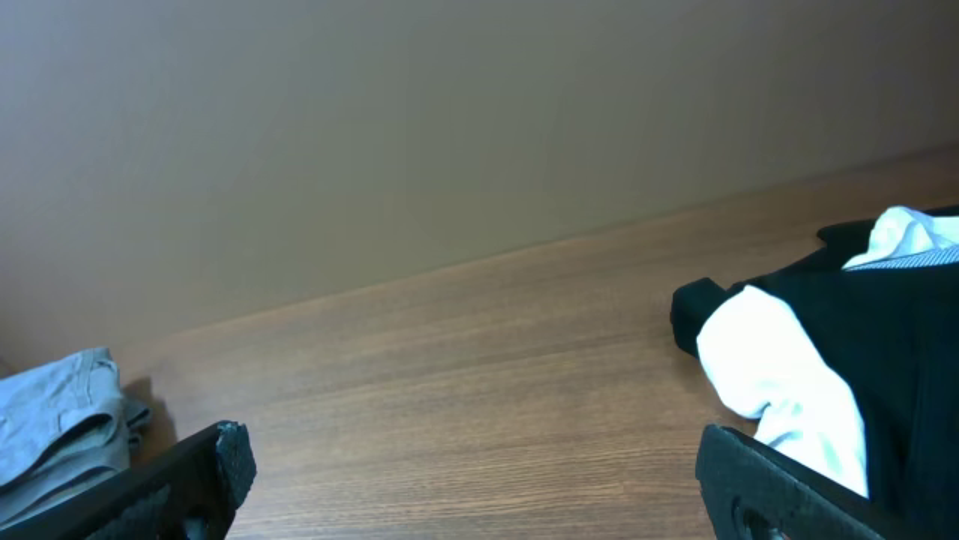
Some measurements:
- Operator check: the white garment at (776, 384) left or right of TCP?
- Right.
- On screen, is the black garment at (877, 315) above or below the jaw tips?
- Above.
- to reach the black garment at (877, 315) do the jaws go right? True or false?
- True.
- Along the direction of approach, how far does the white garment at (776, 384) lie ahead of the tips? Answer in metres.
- ~0.159 m.
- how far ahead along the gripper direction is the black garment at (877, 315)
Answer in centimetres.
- ~20.8 cm.
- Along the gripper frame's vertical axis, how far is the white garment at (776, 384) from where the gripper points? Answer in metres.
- Down 0.109 m.
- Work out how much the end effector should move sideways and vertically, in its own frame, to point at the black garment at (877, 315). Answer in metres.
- Right 0.266 m, down 0.091 m.
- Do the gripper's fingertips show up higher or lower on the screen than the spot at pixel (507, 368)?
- Lower.
